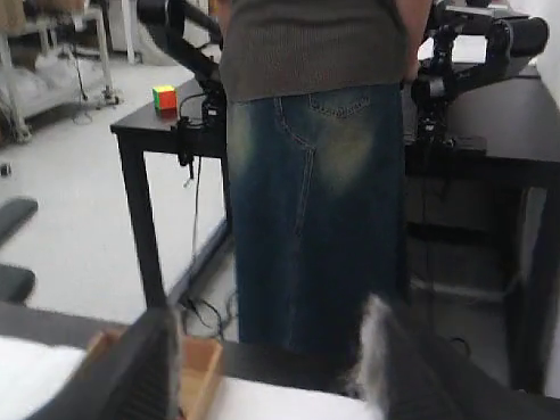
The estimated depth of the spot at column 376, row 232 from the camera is 1227 mm.
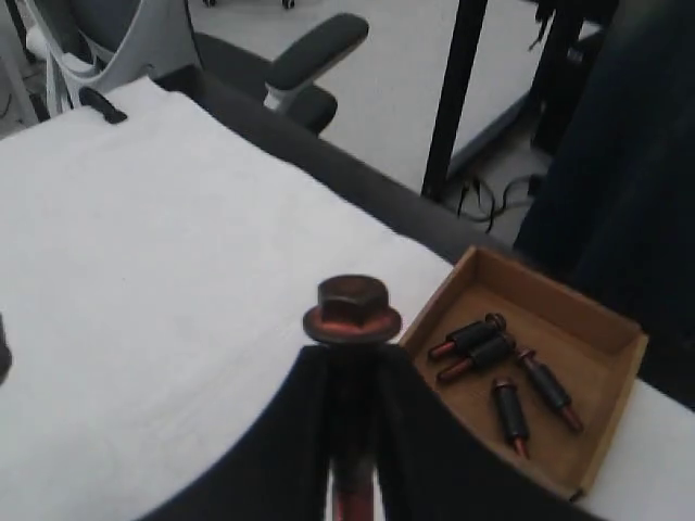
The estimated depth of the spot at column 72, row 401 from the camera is 398 mm.
